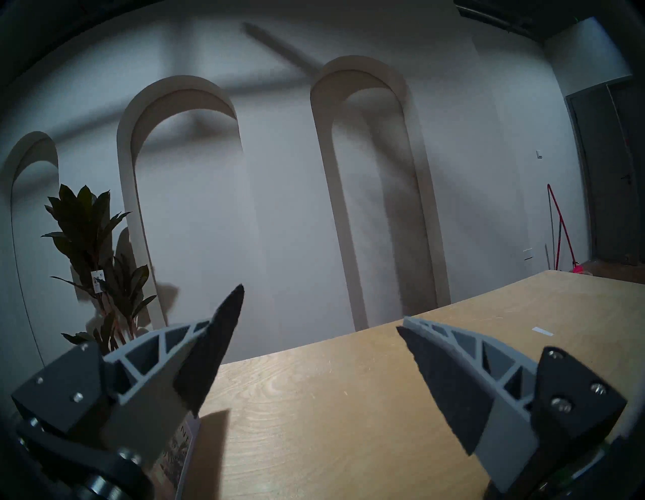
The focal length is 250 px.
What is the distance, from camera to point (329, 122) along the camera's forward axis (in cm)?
179.1

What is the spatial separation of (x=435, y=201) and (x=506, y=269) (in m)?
0.900

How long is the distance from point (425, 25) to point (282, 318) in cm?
262.5

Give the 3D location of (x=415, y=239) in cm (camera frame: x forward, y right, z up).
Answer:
(195.7, 78.6, 8.0)

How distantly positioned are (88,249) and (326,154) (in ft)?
5.396

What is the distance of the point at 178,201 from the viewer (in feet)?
5.304

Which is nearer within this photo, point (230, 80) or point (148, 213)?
point (230, 80)

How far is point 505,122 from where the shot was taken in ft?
6.887

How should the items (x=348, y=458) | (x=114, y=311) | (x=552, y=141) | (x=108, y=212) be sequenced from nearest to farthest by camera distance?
(x=348, y=458)
(x=114, y=311)
(x=108, y=212)
(x=552, y=141)

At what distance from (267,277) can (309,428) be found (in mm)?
1485

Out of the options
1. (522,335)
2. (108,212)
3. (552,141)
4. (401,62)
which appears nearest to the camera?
(522,335)

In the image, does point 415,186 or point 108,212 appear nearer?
point 108,212

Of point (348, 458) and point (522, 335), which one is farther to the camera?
point (522, 335)

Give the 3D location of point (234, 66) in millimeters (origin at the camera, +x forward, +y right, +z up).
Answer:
(1466, -561, 1214)

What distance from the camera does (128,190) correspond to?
4.767 ft

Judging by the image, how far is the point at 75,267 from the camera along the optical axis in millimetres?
1135

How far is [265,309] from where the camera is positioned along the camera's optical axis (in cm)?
175.6

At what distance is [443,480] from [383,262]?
69.78 inches

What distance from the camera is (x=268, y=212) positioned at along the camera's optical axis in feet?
5.104

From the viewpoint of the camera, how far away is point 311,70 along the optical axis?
5.120 feet

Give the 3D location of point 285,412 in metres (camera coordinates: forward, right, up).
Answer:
(0.345, -0.049, -0.242)

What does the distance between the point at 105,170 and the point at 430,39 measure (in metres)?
2.626

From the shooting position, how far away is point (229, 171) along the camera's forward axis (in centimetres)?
167.0
